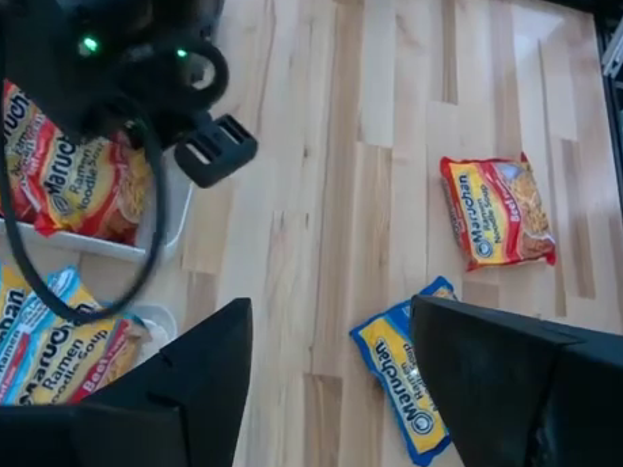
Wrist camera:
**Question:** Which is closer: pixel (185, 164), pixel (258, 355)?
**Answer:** Pixel (185, 164)

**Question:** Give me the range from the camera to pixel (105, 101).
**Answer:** 10.3 inches

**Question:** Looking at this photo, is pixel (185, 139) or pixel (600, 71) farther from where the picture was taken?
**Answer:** Pixel (600, 71)

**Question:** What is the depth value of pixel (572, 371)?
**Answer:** 2.3 inches

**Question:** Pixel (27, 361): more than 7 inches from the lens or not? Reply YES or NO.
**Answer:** YES

